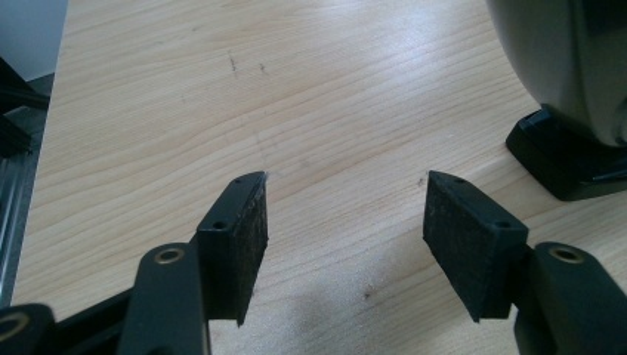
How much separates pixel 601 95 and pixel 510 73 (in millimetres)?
136

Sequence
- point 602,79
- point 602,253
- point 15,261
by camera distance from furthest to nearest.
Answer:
point 15,261 > point 602,253 > point 602,79

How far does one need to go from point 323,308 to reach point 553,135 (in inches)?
5.49

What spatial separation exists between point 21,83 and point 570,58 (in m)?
1.440

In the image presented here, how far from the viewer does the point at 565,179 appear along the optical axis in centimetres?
14.8

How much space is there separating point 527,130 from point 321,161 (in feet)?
0.354

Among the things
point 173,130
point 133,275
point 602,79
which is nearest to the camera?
point 602,79

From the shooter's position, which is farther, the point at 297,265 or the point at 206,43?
the point at 206,43

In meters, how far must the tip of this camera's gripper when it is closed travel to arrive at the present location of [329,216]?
0.056

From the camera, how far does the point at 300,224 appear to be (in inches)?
6.59

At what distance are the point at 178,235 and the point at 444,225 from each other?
138mm

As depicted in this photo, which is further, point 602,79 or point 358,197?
point 358,197

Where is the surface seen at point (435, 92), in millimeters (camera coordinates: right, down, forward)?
(79, -55, 208)

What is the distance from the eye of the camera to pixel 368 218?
6.45 inches

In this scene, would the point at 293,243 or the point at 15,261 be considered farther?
the point at 15,261

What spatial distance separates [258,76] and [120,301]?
0.677 feet

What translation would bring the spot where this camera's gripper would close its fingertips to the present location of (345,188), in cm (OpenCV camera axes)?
(0.7, -0.1, 6.3)

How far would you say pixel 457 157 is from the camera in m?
0.177

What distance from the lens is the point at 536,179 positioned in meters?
0.163

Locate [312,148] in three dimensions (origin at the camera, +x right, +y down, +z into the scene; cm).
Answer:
(-0.1, -1.7, 19.5)

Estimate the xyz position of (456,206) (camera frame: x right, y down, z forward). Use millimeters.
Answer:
(38, 8, 86)

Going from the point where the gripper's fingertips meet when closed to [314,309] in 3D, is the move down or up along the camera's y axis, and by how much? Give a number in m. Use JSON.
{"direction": "down", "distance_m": 0.051}

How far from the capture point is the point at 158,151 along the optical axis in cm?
21.1

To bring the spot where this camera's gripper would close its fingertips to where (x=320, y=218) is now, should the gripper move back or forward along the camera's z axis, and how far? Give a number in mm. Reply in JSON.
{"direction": "forward", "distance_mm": 54}

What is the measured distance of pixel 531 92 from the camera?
11.2 cm

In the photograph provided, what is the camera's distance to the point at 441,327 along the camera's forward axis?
13.2 cm

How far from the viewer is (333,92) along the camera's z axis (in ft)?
0.726
